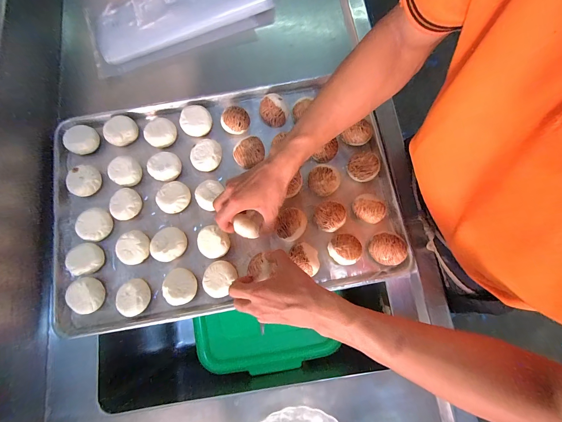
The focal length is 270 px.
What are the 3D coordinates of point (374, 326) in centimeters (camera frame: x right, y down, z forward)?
(10.5, 13.1, 30.5)

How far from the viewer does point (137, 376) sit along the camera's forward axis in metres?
0.632

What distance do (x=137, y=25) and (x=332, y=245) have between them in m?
0.625

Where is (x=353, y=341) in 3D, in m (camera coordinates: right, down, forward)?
(0.084, 0.153, 0.316)

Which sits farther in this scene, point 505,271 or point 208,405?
point 208,405

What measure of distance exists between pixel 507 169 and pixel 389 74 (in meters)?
0.182

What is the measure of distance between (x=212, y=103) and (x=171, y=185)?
186 mm

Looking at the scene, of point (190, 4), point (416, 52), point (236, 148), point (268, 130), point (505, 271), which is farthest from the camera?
point (190, 4)

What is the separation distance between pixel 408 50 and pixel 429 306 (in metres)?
0.390

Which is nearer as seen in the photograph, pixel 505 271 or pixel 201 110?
pixel 505 271

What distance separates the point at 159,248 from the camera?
45.5 centimetres

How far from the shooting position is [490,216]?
0.283m

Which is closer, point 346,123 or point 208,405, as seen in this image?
point 346,123

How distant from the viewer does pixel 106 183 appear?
0.520 metres

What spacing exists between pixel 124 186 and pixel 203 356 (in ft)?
1.133

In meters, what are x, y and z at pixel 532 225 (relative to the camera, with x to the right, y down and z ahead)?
(0.221, 0.013, 0.237)

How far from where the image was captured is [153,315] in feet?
1.486

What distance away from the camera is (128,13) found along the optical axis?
0.598m

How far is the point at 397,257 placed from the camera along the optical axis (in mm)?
439

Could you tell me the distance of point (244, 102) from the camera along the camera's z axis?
0.541 meters

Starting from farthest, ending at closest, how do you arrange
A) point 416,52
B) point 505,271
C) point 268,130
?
point 268,130, point 416,52, point 505,271

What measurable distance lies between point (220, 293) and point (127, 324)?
0.526 ft

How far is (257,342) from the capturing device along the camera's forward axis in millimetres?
514
